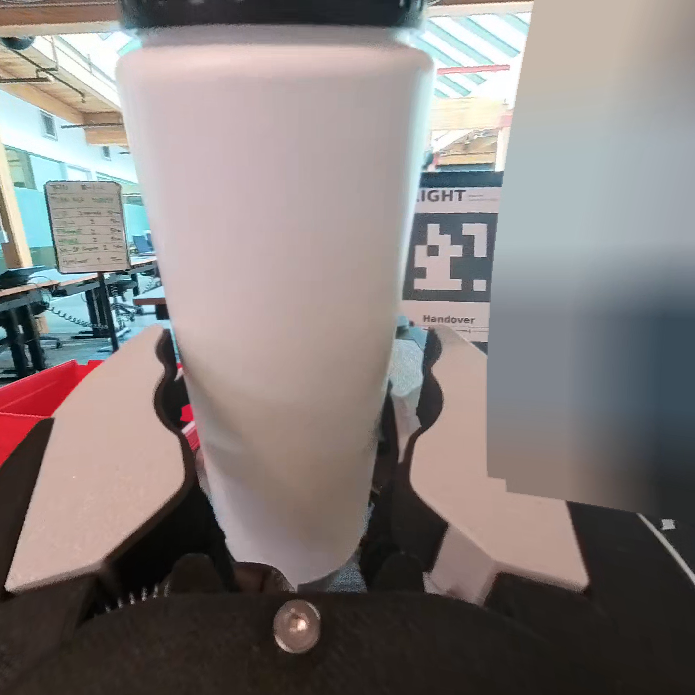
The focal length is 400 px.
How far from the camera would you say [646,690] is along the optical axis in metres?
0.05

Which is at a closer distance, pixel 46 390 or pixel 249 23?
pixel 249 23

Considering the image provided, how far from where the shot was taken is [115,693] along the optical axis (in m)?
0.04

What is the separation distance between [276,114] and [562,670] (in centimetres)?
8.8

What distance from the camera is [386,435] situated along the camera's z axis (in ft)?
0.46

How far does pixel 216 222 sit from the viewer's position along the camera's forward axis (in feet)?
0.26

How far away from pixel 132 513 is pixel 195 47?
0.08 m

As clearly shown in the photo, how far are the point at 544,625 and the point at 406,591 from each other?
18mm

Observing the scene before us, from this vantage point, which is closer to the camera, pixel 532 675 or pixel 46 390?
pixel 532 675

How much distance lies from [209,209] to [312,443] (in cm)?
6.7

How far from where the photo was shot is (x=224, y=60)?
0.06 metres

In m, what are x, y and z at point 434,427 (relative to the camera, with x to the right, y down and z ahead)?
(0.017, 0.017, 0.087)

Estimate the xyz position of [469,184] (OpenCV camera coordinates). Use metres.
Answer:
(0.195, -0.270, 0.696)

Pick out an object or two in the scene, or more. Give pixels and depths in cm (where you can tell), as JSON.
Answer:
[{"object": "black-and-white marker board", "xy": [450, 253], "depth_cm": 68.5}, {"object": "white bottle", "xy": [278, 263], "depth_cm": 8.2}, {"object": "red bin", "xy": [22, 412]}]

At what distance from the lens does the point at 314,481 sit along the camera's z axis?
118mm

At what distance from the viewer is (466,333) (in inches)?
26.50

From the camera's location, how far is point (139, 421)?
8.1 cm
